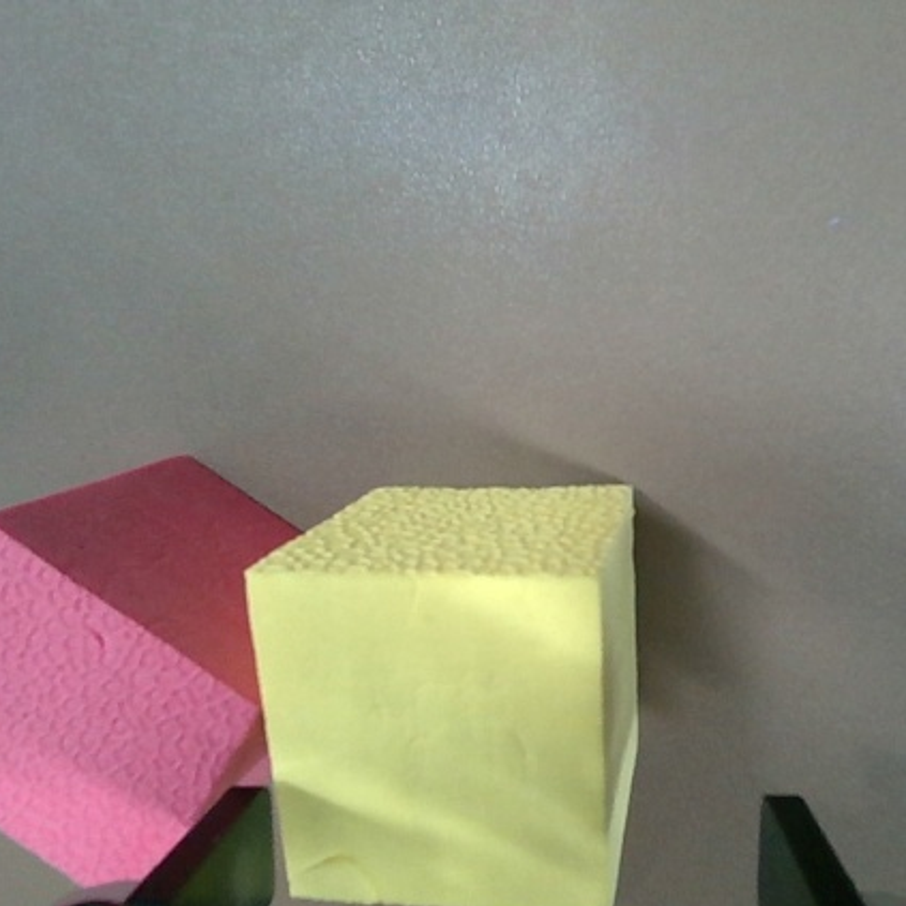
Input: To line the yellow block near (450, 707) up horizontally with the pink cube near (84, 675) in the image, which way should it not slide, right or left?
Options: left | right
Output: right
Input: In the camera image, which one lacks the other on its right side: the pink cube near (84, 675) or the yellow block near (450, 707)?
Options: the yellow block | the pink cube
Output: the yellow block
